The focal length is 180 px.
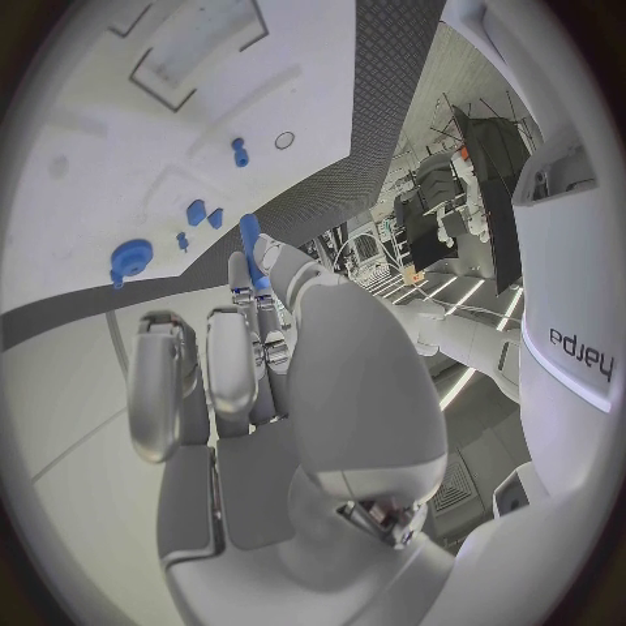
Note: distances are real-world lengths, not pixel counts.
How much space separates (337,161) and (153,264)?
326 millimetres

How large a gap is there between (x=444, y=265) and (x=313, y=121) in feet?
12.15

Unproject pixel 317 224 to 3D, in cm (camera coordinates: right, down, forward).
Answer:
(3.2, -20.5, 49.1)

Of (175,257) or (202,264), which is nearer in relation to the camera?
(175,257)

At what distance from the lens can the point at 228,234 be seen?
0.29 meters

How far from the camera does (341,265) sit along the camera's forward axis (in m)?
0.80

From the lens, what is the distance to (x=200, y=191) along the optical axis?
0.517 feet

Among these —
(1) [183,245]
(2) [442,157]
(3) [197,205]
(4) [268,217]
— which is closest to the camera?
(3) [197,205]

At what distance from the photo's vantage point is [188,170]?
0.12m

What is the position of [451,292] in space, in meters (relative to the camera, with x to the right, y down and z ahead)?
(2.620, -0.281, 2.526)

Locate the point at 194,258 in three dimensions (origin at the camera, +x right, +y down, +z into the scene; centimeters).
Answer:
(-22.8, -8.7, 31.1)

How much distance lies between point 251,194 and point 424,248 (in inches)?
110.03

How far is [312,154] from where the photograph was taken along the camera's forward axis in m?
0.19

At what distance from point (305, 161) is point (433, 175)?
156.7 cm

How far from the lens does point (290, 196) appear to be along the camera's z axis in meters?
0.28

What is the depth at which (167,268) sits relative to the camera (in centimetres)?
27.3

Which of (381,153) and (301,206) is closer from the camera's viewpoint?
(381,153)

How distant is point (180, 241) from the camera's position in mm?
211

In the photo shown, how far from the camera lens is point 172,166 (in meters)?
0.11

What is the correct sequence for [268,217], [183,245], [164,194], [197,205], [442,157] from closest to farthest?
[164,194]
[197,205]
[183,245]
[268,217]
[442,157]

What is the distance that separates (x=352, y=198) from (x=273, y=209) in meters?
0.22

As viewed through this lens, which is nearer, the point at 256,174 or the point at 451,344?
the point at 256,174

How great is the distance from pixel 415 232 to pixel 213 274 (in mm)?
2657
